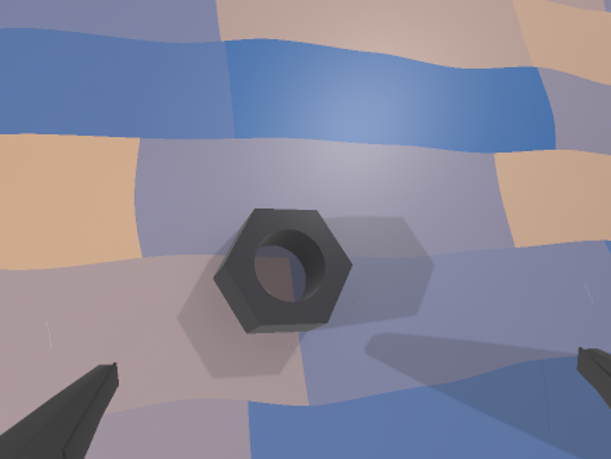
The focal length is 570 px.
Quick one: the spot at x=155, y=456 or the spot at x=495, y=216, which is farther out from the camera? The spot at x=495, y=216.
Roughly how far is the nut seen at x=313, y=259 from the spot at x=278, y=433 in the actual scene? Round it. 5 centimeters.
How far is the nut seen at x=313, y=259 from me, looking through this camera? Round it. 17 centimeters.
